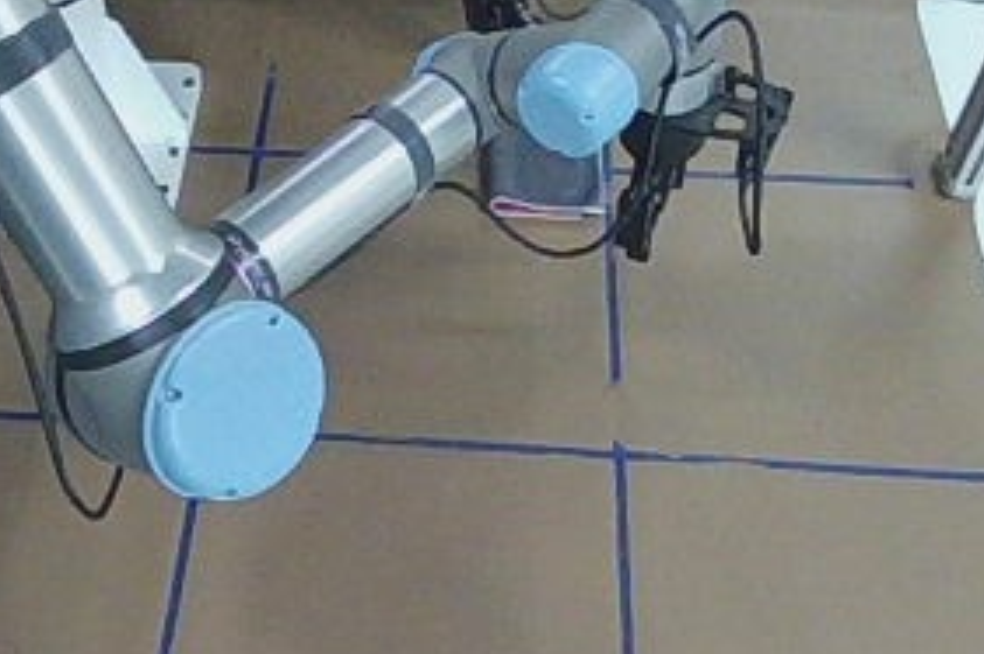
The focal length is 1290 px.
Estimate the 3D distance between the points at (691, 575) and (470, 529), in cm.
20.2
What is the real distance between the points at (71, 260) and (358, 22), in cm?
105.3
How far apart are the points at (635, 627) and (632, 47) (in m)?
0.490
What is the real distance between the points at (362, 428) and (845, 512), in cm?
45.9
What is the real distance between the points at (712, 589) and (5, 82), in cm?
76.7
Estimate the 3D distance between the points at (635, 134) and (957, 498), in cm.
47.1
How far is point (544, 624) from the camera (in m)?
1.133
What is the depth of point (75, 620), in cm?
113.1
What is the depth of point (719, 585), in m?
1.160
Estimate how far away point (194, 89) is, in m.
1.527
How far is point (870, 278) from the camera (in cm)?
137.4
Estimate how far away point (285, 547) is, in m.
1.180
